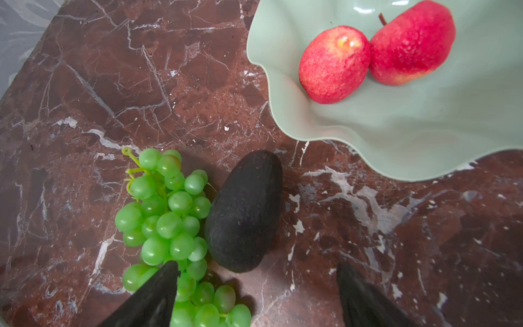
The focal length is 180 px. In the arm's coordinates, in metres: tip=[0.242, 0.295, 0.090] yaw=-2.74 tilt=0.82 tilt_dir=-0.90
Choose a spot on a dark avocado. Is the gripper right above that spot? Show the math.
Dark avocado: at (245, 212)
Going straight down, the gripper lands at: (277, 251)
Error right in the image ~ -0.013 m
Error up in the image ~ 0.029 m
Image right, in the arm's axes = (cos(yaw), sin(yaw)) = (cos(-2.74), sin(-2.74)) = (-0.920, -0.391)
Image up, in the arm's axes = (-sin(yaw), cos(yaw)) = (0.391, -0.920)
Move = error right * image right + error up * image up = -0.013 * (-0.920, -0.391) + 0.029 * (0.391, -0.920) = (0.023, -0.022) m
Target = tip + move = (0.242, 0.295) + (0.023, -0.022) = (0.265, 0.273) m
Length of the move = sqrt(0.023**2 + (-0.022)**2) = 0.032 m
Lined up (within 0.02 m)? 0.032 >= 0.02, so no
